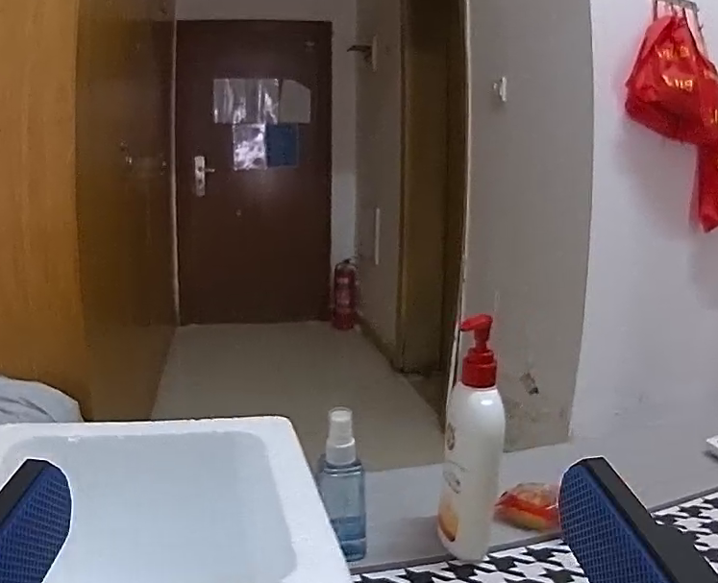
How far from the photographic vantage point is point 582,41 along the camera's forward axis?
4.575ft

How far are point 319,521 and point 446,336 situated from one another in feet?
8.438

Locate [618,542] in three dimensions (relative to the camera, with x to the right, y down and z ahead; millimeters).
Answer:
(45, 42, 87)

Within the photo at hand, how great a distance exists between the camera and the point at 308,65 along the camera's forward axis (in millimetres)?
3736

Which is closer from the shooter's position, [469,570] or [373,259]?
[469,570]

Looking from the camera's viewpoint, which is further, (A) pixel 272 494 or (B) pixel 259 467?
(B) pixel 259 467

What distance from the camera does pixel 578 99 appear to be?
57.19 inches

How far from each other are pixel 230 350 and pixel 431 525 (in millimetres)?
3016

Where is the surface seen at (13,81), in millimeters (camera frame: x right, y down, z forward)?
(-804, -500, 1157)

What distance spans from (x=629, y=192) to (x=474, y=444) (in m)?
1.264

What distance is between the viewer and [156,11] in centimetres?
257.8

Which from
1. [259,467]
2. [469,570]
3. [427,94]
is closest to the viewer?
[259,467]

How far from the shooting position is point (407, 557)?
1.477 feet

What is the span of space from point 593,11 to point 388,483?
1.327 metres

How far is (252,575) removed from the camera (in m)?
0.333

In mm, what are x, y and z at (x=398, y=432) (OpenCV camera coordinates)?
(168, 585, 2405)

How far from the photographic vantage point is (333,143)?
3.878m

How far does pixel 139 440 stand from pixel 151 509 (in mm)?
45

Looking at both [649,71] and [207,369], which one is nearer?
[649,71]

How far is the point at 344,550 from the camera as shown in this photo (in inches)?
17.51

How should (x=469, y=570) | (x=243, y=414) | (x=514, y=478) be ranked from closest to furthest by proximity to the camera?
1. (x=469, y=570)
2. (x=514, y=478)
3. (x=243, y=414)

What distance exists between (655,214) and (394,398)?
5.234 ft

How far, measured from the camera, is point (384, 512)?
521 millimetres
